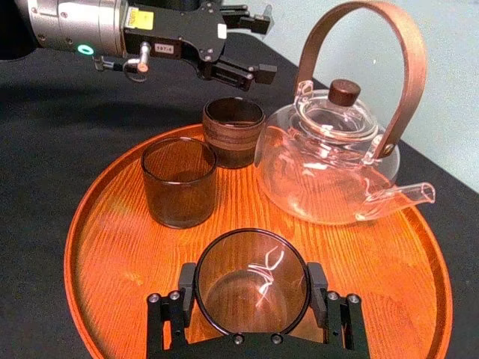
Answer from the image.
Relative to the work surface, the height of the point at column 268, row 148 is 6 cm.
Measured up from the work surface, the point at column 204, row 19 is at 14 cm.
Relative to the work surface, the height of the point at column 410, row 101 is 14 cm.
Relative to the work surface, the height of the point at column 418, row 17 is 15 cm.
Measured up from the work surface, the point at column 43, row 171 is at 0 cm.
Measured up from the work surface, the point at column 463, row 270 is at 0 cm.
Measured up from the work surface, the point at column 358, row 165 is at 8 cm.
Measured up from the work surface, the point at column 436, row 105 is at 6 cm.
